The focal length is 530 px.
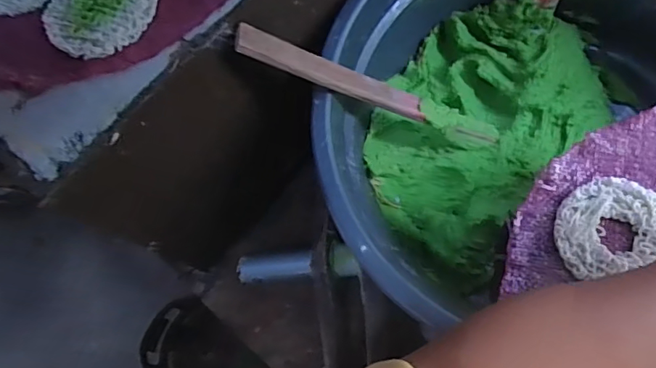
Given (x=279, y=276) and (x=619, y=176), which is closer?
(x=619, y=176)

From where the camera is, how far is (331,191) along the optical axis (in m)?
0.40

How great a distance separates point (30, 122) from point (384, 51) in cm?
28.9

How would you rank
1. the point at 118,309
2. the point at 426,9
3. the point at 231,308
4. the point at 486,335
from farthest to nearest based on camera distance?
the point at 118,309 → the point at 231,308 → the point at 426,9 → the point at 486,335

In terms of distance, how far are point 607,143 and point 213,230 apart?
382mm

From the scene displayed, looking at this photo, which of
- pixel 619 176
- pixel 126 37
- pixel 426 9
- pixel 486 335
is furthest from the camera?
pixel 426 9

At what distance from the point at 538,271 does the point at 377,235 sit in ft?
0.44

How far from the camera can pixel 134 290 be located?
135.1 centimetres

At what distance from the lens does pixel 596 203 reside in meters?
0.34

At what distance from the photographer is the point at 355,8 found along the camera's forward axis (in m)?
0.46

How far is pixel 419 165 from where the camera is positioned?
501 millimetres

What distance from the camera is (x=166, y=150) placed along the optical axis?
0.44 metres

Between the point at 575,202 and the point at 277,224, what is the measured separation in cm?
32.9

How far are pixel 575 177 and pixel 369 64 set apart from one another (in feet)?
0.74

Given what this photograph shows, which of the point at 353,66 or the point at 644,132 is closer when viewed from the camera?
the point at 644,132

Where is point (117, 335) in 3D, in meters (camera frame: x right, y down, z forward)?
(-0.496, 0.371, 1.370)

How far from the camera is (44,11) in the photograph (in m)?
0.42

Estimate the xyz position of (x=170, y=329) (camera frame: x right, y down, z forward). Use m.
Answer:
(-0.304, 0.292, 1.106)

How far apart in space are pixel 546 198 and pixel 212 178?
0.30 m

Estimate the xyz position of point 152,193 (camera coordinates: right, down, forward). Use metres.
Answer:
(-0.140, 0.008, 0.462)

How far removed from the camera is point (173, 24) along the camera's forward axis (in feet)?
1.31

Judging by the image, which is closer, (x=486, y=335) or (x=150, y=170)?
(x=486, y=335)

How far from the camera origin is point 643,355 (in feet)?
0.75
